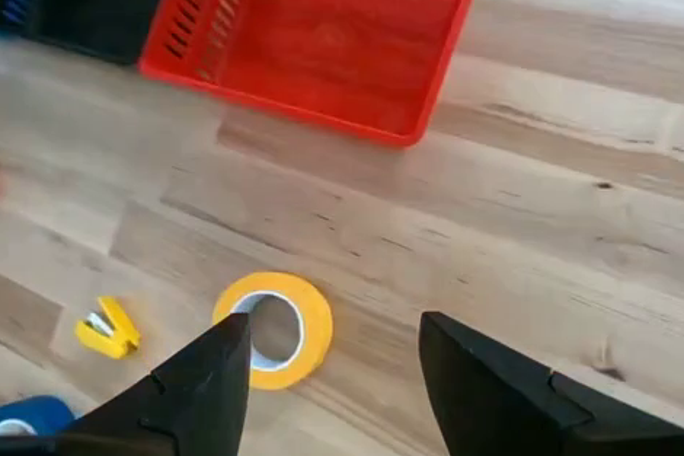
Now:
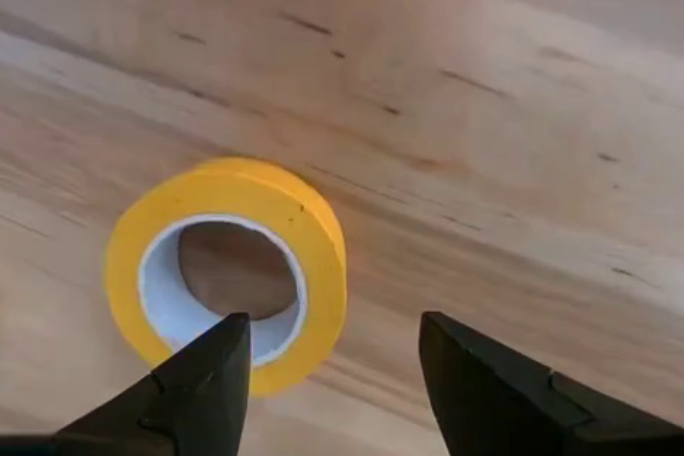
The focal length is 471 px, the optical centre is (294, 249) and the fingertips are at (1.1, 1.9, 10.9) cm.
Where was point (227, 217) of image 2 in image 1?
[271, 292]
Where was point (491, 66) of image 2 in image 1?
[401, 236]
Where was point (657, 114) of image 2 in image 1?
[484, 260]
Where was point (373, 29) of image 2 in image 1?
[348, 219]
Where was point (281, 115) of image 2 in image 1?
[306, 255]
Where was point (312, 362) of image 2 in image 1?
[300, 371]
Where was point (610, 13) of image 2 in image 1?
[454, 215]
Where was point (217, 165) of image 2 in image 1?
[272, 273]
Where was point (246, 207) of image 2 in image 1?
[281, 287]
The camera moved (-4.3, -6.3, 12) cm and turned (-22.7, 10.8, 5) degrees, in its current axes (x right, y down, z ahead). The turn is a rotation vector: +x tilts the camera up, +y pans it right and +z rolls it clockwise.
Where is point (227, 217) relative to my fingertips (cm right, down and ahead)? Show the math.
In image 1: (271, 292)
Lens distortion: small
With the camera's turn undone = (271, 292) rotated by (22.7, -10.8, -5) degrees = (171, 105)
Shift in y = 105 − 217 = -112 px
Pixels from centre = 105 − 249 = -144 px
Depth = (focal length × move down − pixels from centre × move ahead) / shift = (471 × (-6.3) − (-144) × 12) / (-112) = (-2967.3 − (-1728)) / (-112) = -1239.3 / (-112) = 11.1 cm
Right of the camera = (x − centre x) × depth / focal length = (227 − 294) × 11.1 / 471 = -1.6 cm
Down from the camera = (y − centre y) × depth / focal length = (217 − 249) × 11.1 / 471 = -0.8 cm
Offset = (right, down, depth) − fingertips = (-1.6, -0.8, 11.1) − (1.1, 1.9, 10.9) = (-2.7, -2.7, 0.2) cm
If I closed now, would that point be between the fingertips? no
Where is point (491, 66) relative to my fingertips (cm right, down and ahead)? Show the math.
In image 1: (401, 236)
Lens distortion: small
With the camera's turn undone = (401, 236) rotated by (22.7, -10.8, -5) degrees = (305, 33)
Shift in x = 305 − 491 = -186 px
Pixels from centre = 305 − 294 = 11 px
Depth = (focal length × move right − pixels from centre × move ahead) / shift = (471 × (-4.3) − 11 × 12) / (-186) = (-2025.3 − 132) / (-186) = -2157.3 / (-186) = 11.6 cm
Right of the camera = (x − centre x) × depth / focal length = (491 − 294) × 11.6 / 471 = 4.9 cm
Down from the camera = (y − centre y) × depth / focal length = (66 − 249) × 11.6 / 471 = -4.5 cm
Offset = (right, down, depth) − fingertips = (4.9, -4.5, 11.6) − (1.1, 1.9, 10.9) = (3.8, -6.4, 0.7) cm
If I closed now, would that point be between the fingertips? no
